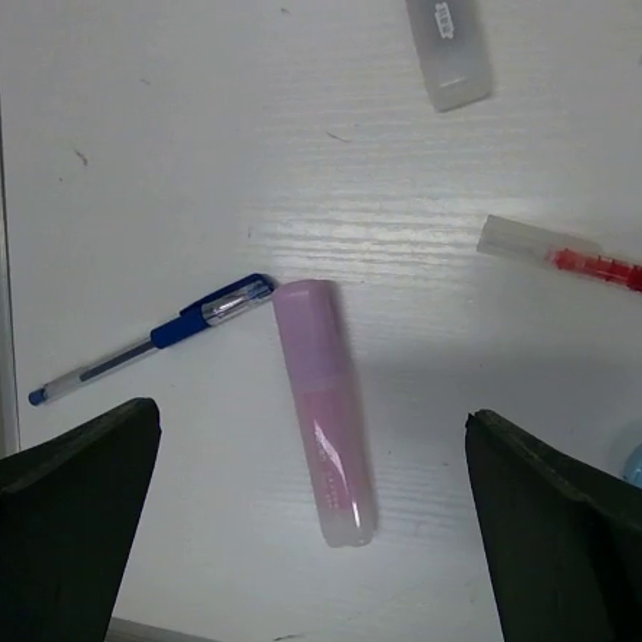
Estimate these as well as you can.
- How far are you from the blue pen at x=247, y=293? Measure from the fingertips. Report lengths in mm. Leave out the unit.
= 115
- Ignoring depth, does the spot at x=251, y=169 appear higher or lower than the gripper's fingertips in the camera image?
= higher
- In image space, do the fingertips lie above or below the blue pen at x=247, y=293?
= below
